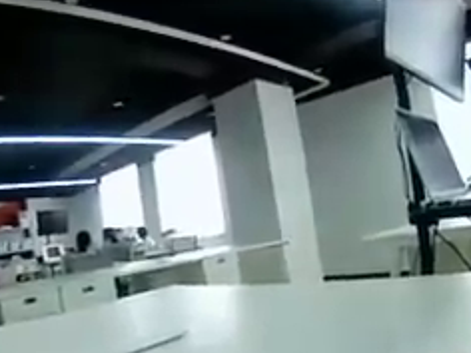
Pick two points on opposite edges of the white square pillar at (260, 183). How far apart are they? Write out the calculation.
Physical size ≈ 99.9 cm
Opposite edges: (224, 188), (305, 177)
Size in the image = √((305 − 224)² + (188 − 177)²) = 82 px
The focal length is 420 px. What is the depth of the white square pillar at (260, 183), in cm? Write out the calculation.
Distance from the camera = focal length × physical size / size in the image = 420 × 99.9 / 82 = 511.7 cm
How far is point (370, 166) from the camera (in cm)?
542.1
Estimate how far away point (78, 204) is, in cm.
630.8
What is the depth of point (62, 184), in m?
6.350
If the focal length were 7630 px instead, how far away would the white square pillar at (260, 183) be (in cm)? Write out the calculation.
Distance from the camera = focal length × physical size / size in the image = 7630 × 99.9 / 82 = 9295.6 cm
